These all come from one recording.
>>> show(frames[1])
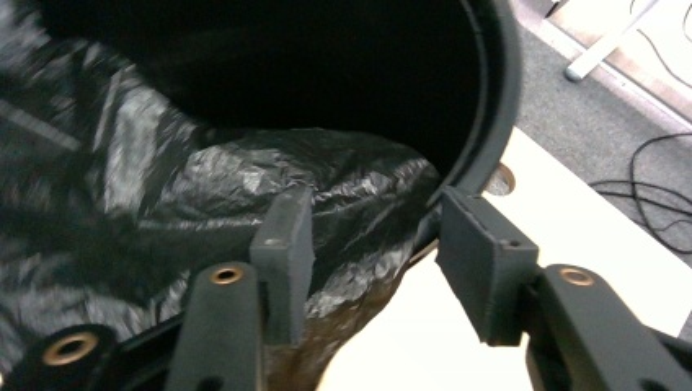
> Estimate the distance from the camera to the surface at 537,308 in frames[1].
Approximately 6.9 centimetres.
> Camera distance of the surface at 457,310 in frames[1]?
I'd say 36.7 centimetres.
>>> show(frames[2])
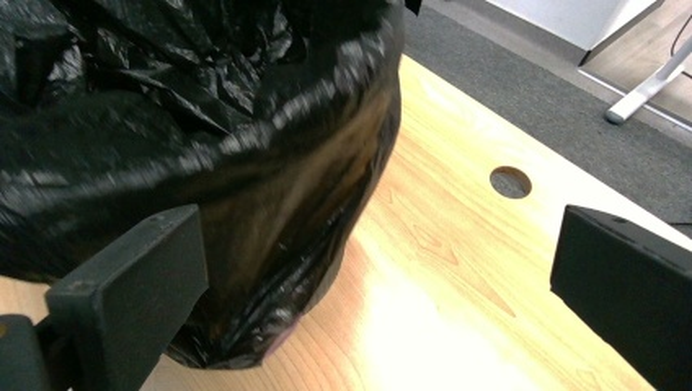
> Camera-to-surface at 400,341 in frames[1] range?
The surface at 400,341 in frames[1] sits about 34.8 centimetres away.
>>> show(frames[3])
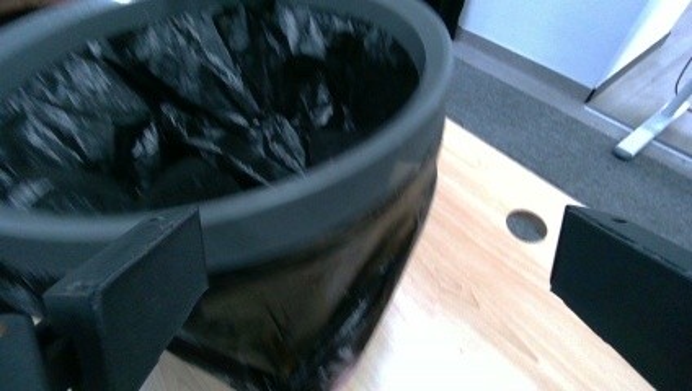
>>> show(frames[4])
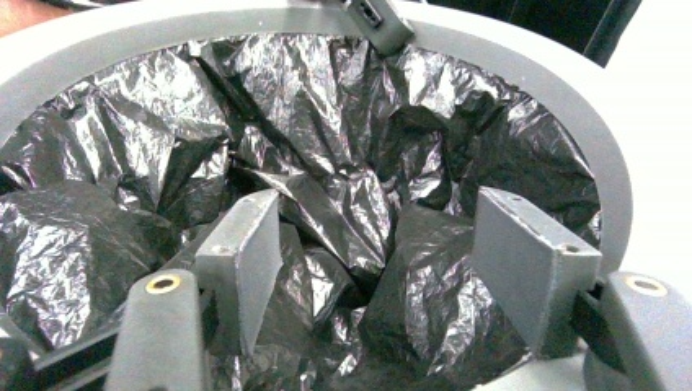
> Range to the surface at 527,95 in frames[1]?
134.6 centimetres, roughly.
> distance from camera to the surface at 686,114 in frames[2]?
It's about 138.3 centimetres away.
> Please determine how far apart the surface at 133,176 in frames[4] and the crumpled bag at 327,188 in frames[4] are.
Estimated: 11.5 centimetres.
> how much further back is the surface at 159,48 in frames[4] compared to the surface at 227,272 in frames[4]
By about 12.8 centimetres.
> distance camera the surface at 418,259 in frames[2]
Its depth is about 37.3 centimetres.
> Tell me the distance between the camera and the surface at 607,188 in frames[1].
Around 121.9 centimetres.
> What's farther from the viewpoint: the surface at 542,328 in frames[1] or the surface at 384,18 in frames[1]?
Looks like the surface at 384,18 in frames[1].
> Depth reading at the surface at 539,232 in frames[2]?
I'd say 39.2 centimetres.
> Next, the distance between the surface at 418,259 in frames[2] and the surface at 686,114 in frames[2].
About 165.8 centimetres apart.
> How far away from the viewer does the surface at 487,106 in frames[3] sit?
Roughly 159.0 centimetres.
